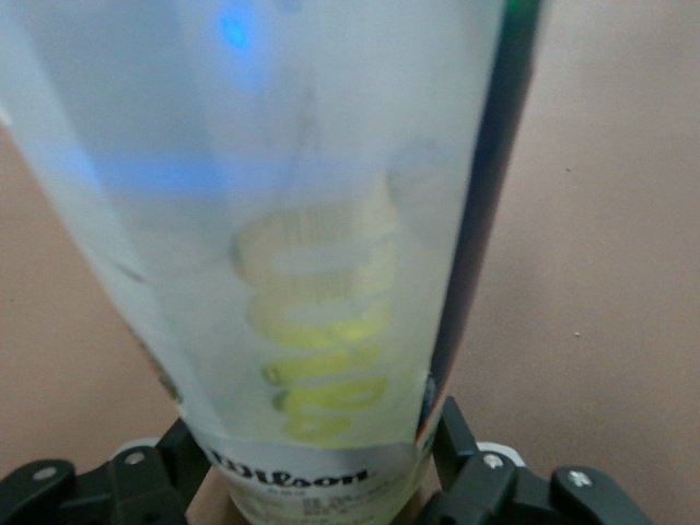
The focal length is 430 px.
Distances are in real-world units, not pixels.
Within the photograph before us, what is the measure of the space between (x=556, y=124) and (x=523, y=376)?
26.6 centimetres

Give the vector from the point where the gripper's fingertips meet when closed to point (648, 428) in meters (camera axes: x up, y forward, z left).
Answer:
(-0.006, 0.014, -0.135)

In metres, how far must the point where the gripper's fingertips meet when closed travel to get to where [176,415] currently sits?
0.07

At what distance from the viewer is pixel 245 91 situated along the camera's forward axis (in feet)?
0.19

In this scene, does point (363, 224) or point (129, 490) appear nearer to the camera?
point (363, 224)

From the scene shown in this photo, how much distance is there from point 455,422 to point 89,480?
0.10 meters

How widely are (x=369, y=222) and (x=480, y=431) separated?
0.14 meters

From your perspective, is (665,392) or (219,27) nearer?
(219,27)

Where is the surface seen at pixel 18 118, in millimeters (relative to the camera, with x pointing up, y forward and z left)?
(22, 62, 49)

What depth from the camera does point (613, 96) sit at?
0.41 metres

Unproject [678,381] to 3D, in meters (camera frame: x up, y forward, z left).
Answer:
(-0.052, 0.193, -0.149)

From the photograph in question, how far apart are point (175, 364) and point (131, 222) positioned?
3.3cm

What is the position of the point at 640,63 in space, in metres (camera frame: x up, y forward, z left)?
(0.223, 0.461, -0.315)

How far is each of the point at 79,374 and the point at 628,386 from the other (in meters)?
0.26

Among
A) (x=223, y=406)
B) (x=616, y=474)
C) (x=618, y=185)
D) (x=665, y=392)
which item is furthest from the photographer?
(x=618, y=185)

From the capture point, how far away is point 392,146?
0.215 ft

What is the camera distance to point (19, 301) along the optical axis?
9.45 inches

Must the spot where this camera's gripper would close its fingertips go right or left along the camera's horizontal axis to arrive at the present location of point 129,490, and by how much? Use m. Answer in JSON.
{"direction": "left", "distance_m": 0.040}

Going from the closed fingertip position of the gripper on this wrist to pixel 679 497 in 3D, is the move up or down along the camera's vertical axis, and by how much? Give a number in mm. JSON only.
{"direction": "down", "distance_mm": 25}

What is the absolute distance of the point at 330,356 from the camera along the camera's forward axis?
0.08m

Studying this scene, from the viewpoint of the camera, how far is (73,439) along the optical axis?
7.18 inches

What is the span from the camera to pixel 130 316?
0.08 metres

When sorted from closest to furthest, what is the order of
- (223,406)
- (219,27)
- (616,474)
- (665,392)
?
(219,27)
(223,406)
(616,474)
(665,392)

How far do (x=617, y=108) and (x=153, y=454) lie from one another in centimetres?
44.9

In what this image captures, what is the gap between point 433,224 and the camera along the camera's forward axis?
8.0 cm

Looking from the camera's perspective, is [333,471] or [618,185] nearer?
[333,471]

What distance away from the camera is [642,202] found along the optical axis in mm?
288
